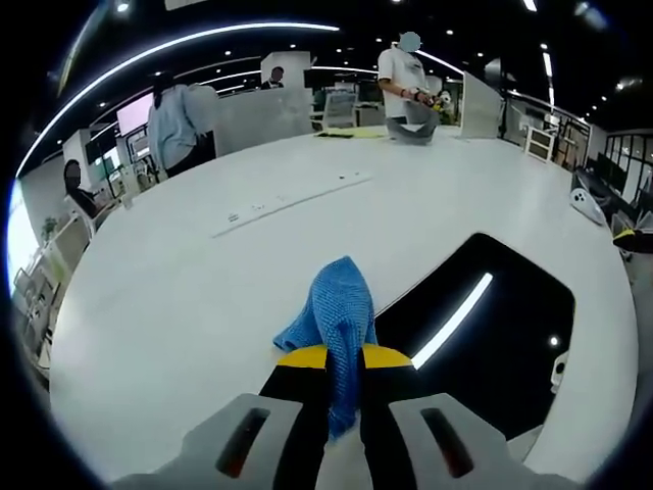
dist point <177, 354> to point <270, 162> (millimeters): 495
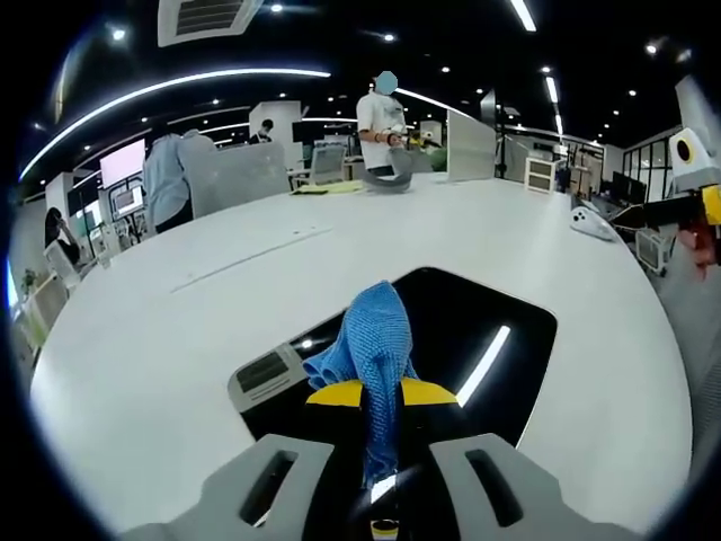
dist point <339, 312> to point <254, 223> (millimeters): 421
